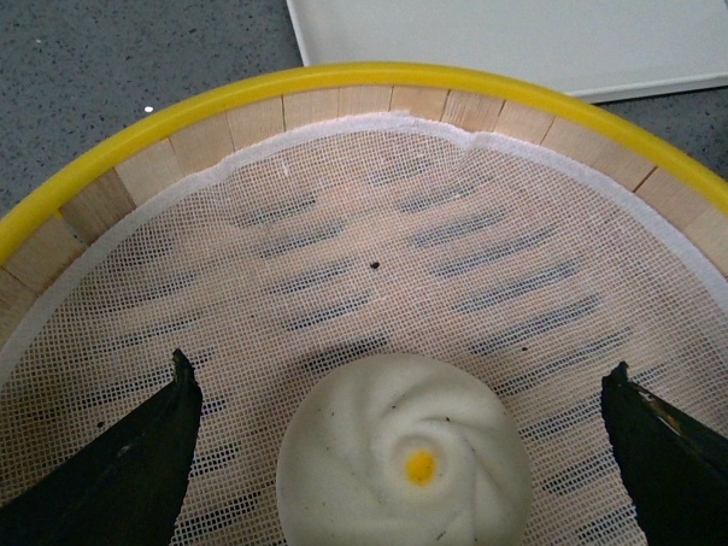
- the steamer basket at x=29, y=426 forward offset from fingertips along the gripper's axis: 0.6 cm
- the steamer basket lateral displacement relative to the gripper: 8.8 cm to the left
